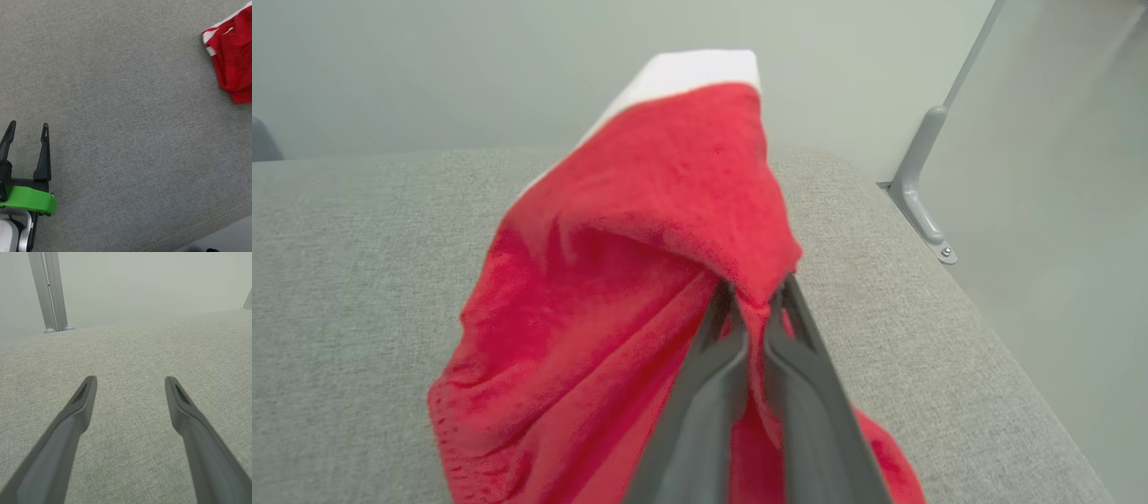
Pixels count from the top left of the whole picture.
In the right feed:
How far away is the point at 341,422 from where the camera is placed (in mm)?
192

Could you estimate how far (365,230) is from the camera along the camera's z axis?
263 mm

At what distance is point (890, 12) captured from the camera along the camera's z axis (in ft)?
2.073

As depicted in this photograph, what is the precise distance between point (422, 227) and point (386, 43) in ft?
1.274

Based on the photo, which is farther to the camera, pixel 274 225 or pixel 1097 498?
pixel 274 225

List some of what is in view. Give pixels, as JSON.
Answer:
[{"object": "garment", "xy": [626, 284]}]

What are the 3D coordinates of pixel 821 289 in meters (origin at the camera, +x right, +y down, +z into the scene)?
(0.074, 0.023, 0.278)

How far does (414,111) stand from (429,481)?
0.541 m

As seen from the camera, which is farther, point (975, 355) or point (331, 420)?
point (975, 355)

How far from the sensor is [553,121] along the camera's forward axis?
2.104 ft

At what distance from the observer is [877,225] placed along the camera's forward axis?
33.3 centimetres

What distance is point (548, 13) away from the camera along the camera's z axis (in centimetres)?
54.1

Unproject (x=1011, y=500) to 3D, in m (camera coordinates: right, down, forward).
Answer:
(0.145, 0.116, 0.205)

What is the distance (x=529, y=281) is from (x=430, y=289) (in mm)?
118

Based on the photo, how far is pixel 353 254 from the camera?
0.249m

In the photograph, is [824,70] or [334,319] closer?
[334,319]

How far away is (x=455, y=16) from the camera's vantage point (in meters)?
0.522

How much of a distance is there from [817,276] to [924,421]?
0.099 m
